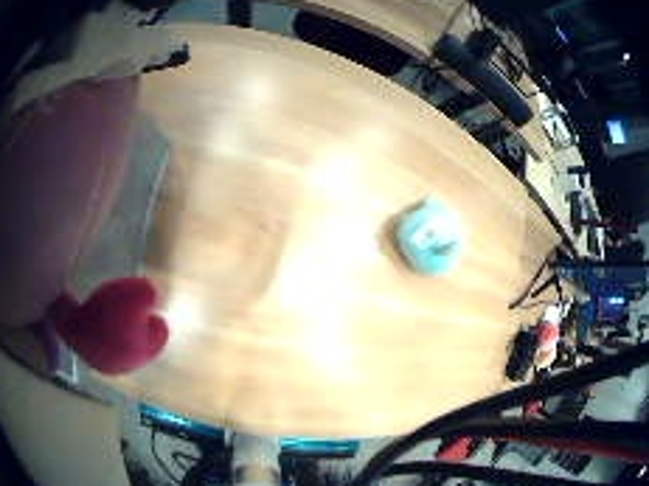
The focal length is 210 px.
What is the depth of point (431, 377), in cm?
41.1
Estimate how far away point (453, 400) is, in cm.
44.5
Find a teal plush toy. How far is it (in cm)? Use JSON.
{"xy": [431, 231], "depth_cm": 28.3}
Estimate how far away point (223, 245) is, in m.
0.283
